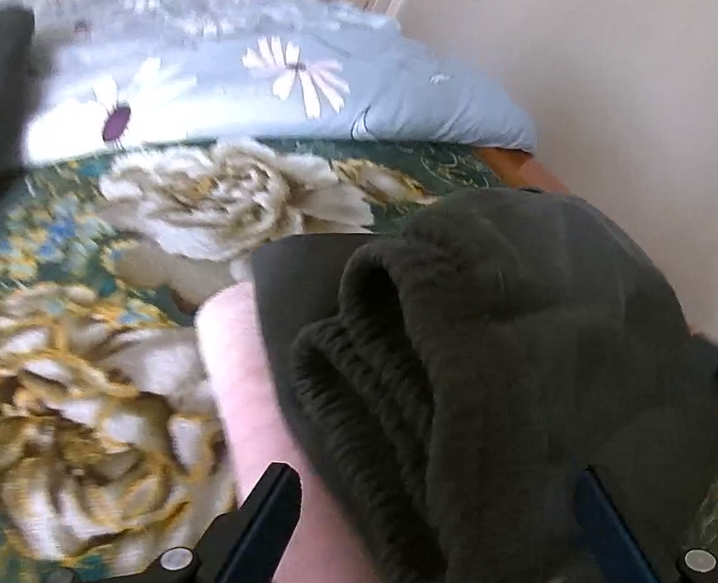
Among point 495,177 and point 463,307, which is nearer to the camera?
point 463,307

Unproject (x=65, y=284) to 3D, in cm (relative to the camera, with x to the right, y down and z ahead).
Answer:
(-21.0, -1.2, 27.0)

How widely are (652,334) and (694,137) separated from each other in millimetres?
1572

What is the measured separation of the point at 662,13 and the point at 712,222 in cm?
82.7

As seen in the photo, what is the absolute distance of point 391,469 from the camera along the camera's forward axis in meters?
0.133

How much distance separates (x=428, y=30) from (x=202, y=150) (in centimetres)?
241.8

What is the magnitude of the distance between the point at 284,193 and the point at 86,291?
0.206 metres

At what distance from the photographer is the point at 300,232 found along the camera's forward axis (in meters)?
0.384

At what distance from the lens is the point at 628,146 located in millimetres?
1449

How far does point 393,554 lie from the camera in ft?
0.375

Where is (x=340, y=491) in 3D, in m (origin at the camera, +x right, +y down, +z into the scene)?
(-0.008, 0.069, 0.146)

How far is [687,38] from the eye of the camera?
1094 millimetres

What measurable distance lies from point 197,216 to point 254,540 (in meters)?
0.324

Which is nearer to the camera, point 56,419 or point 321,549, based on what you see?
point 321,549

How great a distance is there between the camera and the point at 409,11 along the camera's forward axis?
2424mm

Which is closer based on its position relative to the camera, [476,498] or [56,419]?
[476,498]

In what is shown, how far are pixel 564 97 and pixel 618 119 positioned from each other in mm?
292

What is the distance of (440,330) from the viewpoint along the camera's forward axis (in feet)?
0.379

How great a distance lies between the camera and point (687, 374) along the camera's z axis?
147 millimetres

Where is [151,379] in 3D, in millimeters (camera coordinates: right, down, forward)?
(-125, 48, 243)

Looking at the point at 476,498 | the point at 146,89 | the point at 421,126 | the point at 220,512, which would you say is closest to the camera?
the point at 476,498

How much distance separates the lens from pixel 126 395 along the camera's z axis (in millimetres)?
230

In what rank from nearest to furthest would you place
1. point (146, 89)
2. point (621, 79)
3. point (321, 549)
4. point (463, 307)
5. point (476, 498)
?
point (476, 498) < point (463, 307) < point (321, 549) < point (146, 89) < point (621, 79)
